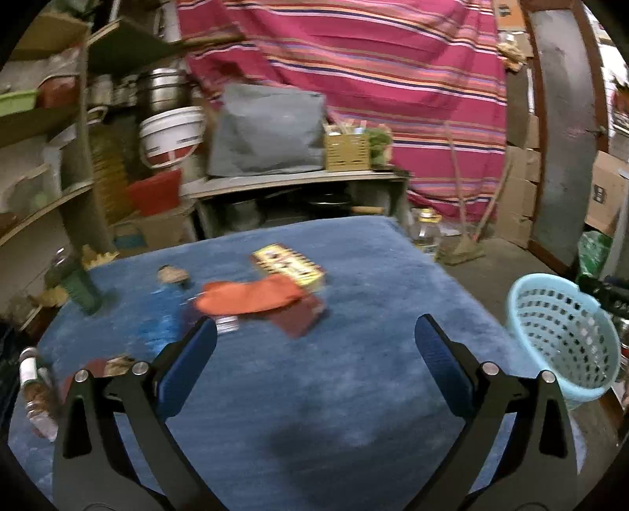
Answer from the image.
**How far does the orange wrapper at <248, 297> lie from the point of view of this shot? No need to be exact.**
284 millimeters

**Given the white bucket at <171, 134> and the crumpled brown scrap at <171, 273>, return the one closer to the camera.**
the crumpled brown scrap

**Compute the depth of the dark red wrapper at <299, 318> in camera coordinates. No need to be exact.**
258 millimeters

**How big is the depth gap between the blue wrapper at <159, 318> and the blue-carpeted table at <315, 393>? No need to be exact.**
40 millimeters

